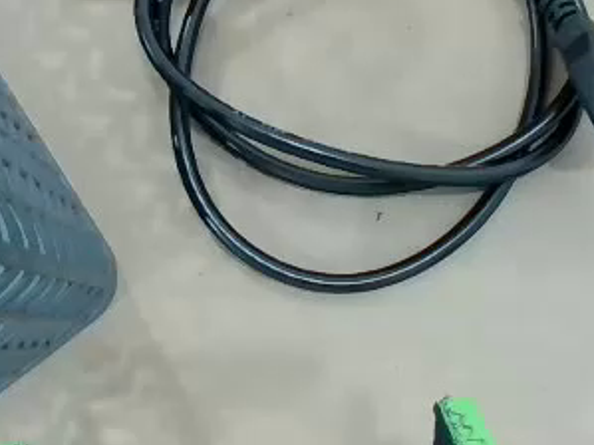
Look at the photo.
<question>How far back from the lens is the point at (153,273)? Answer in centimetres. No need to be exact.</question>
<answer>approx. 25 cm</answer>
<question>How far back from the lens is the point at (533,28)? Answer in centimetres. No need to be exact.</question>
<answer>approx. 25 cm</answer>
<question>How far back from the lens is the point at (340,233)? Answer in centimetres. No need to be exact.</question>
<answer>approx. 25 cm</answer>
<question>How far back from the lens is the point at (219,191)? Answer in centimetres. No need to be exact.</question>
<answer>approx. 25 cm</answer>
<question>How far back from the lens is the point at (515,20)? Answer in centimetres. No need to be exact.</question>
<answer>approx. 25 cm</answer>
<question>How far back from the lens is the point at (283,312)? Answer in centimetres. No need to be exact.</question>
<answer>approx. 24 cm</answer>
